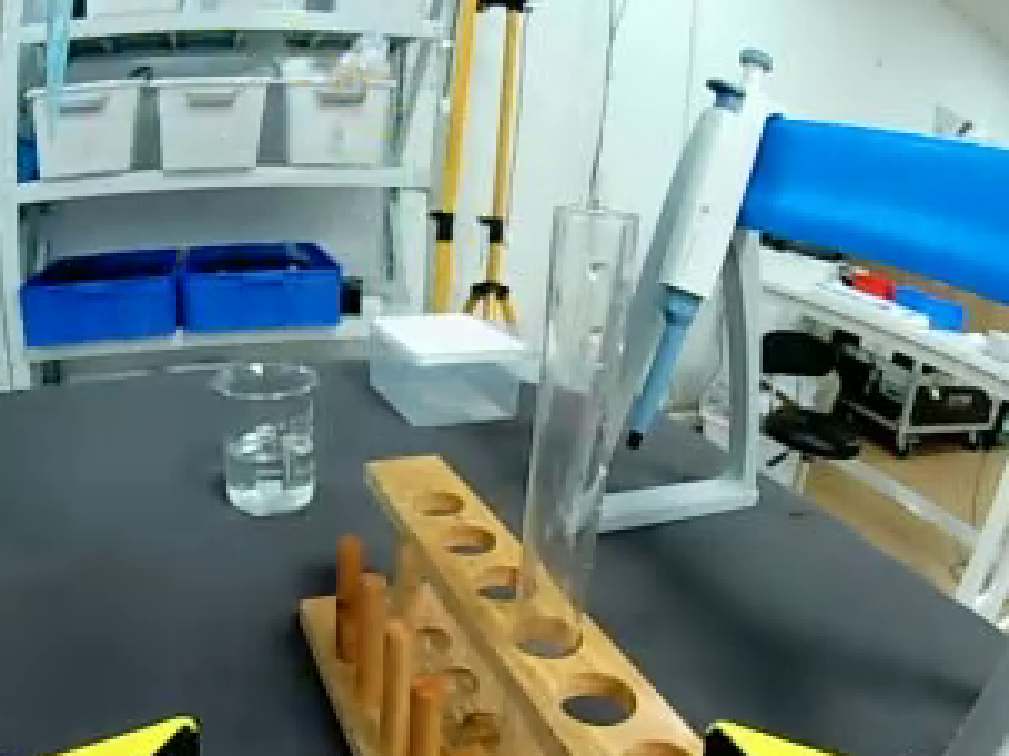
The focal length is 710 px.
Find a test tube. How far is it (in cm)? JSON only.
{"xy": [594, 241], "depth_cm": 15.4}
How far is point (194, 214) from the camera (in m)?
2.051
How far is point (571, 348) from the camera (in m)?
0.169
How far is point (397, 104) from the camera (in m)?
1.971
